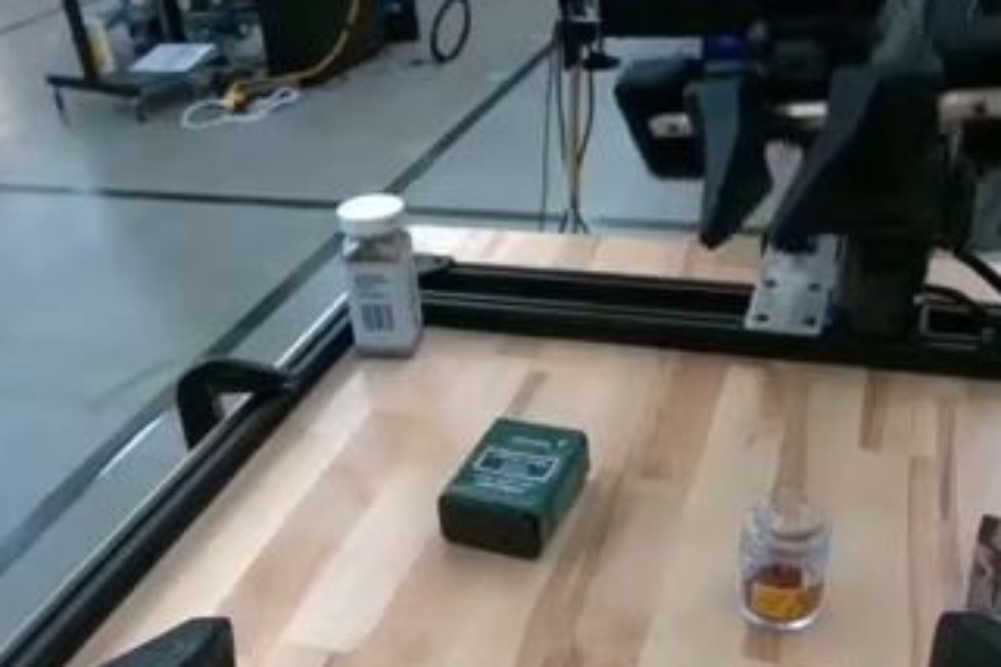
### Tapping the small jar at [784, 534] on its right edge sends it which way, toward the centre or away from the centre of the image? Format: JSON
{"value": "toward the centre"}

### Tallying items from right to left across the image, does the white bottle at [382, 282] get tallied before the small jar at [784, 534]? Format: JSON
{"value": "no"}

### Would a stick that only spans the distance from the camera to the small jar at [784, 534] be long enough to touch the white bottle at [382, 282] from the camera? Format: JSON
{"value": "no"}

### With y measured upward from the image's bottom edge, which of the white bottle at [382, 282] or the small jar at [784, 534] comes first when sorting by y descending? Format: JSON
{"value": "the white bottle"}

